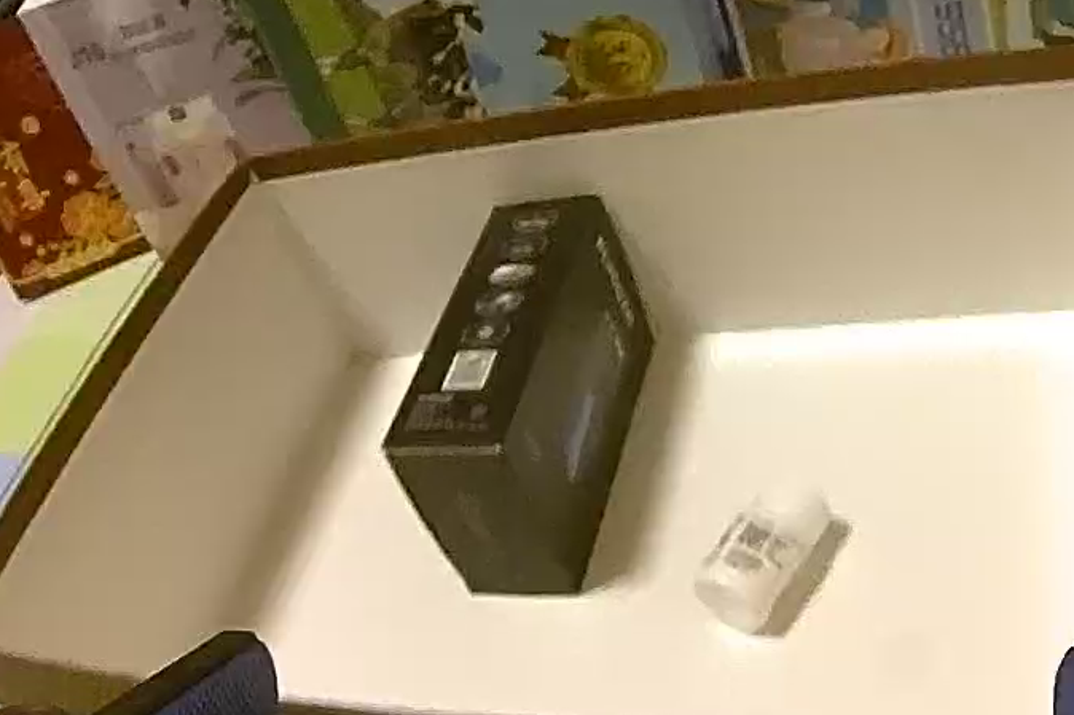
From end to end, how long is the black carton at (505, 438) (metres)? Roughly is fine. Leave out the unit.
0.15
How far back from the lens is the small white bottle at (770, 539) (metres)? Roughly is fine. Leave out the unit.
0.38
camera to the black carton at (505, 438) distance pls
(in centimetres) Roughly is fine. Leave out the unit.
36
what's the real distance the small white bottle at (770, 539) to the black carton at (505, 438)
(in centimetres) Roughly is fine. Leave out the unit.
9
